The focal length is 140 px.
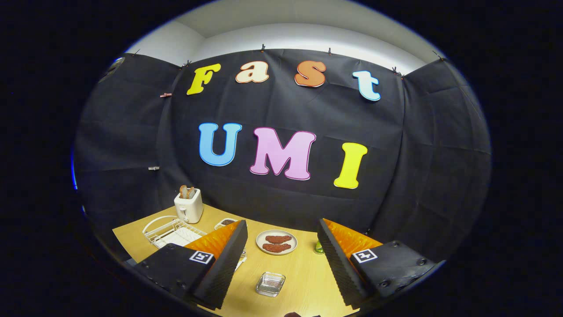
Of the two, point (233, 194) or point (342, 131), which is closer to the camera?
point (342, 131)

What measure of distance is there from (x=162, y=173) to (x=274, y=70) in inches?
47.21

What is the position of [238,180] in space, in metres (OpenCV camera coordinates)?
(-0.288, 0.117, 0.857)

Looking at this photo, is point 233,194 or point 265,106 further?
point 233,194

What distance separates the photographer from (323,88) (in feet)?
2.44

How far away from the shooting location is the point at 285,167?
0.82m

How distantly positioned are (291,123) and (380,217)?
92.0 cm

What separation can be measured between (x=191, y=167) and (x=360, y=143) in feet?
3.76

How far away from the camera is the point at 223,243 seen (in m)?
0.09

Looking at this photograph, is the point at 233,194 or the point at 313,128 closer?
the point at 313,128

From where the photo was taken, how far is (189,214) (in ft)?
1.93

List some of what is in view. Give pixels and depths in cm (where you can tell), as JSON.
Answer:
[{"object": "small tray", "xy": [225, 223]}, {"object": "wooden table", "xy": [303, 273]}, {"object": "round plate", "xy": [276, 242], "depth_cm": 59.2}, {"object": "white toaster", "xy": [188, 205], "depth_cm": 58.5}, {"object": "small clear glass dish", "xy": [270, 284]}, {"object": "white wire dish rack", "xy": [169, 231]}]

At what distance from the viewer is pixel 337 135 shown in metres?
0.77

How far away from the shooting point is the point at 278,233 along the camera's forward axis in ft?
2.21

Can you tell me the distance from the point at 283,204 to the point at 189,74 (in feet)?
4.81

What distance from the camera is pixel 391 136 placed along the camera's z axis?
2.396 feet

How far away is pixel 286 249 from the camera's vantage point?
54.8 centimetres

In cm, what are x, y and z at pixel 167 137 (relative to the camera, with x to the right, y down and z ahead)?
(-93.5, -24.7, 84.2)
